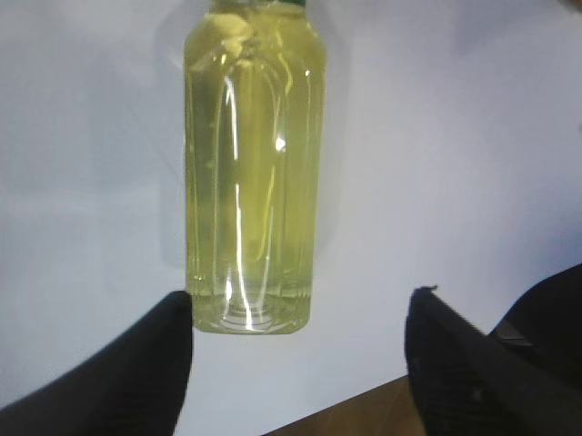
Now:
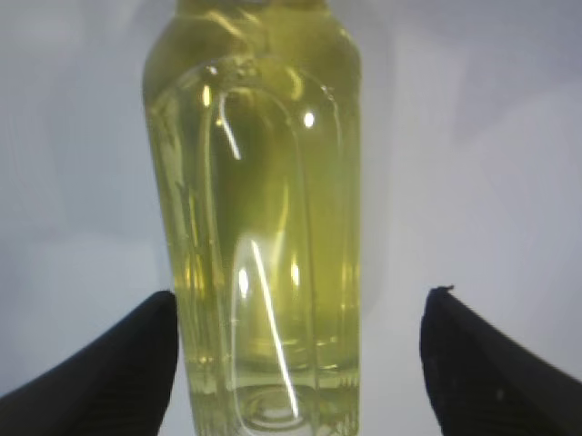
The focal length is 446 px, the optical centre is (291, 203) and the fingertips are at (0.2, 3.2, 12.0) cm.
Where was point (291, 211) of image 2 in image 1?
[273, 162]
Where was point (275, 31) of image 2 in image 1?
[273, 28]
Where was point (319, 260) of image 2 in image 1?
[290, 203]
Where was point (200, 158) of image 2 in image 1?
[216, 106]
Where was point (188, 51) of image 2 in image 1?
[216, 34]
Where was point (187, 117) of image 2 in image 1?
[212, 77]
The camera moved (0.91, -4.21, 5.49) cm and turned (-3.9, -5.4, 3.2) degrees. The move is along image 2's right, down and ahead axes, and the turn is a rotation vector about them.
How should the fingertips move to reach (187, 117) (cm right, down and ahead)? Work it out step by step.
Match in image 1: (212, 77)
Lens distortion: small
Corrected for the turn = (212, 77) rotated by (3.9, 5.4, -3.2) degrees = (246, 49)
Shift in y = 49 - 117 = -68 px
Pixels from centre = 49 - 203 = -154 px
Depth = (focal length × move down - pixels from centre × move ahead) / shift = (446 × (-4.21) - (-154) × 5.49) / (-68) = (-1877.66 - (-845.46)) / (-68) = -1032.2 / (-68) = 15.2 cm
Right of the camera = (x - centre x) × depth / focal length = (187 - 291) × 15.2 / 446 = -3.5 cm
Down from the camera = (y - centre y) × depth / focal length = (117 - 203) × 15.2 / 446 = -2.9 cm
Offset = (right, down, depth) - fingertips = (-3.5, -2.9, 15.2) - (0.2, 3.2, 12.0) = (-3.7, -6.1, 3.2) cm
Would closing now pinch that exact spot? no
